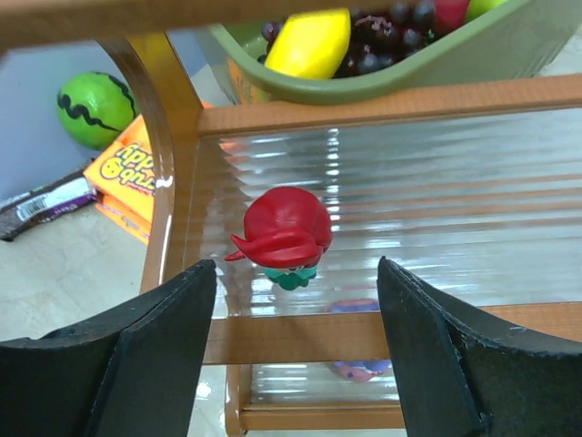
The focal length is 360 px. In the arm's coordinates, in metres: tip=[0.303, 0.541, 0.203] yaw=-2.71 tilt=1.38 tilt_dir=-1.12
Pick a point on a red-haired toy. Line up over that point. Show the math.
Red-haired toy: pixel (287, 222)
Where the gripper would land: (294, 267)
Offset right in the picture ~ 0.001 m
Offset up in the picture ~ 0.006 m
Picture right, in the arm's axes = (cos(yaw), sin(yaw)) = (cos(-2.71), sin(-2.71)) = (-0.908, -0.418)
Picture up, in the arm's axes = (-sin(yaw), cos(yaw)) = (0.418, -0.908)
Move = offset right * picture right + offset up * picture up = 0.001 * (-0.908, -0.418) + 0.006 * (0.418, -0.908) = (0.002, -0.006) m
Goal = tip + move = (0.303, 0.541) + (0.002, -0.006) = (0.305, 0.535) m
Length of the move = sqrt(0.002**2 + (-0.006)**2) = 0.006 m
Lined up before moving (within 0.02 m)? 0.006 < 0.02, so yes
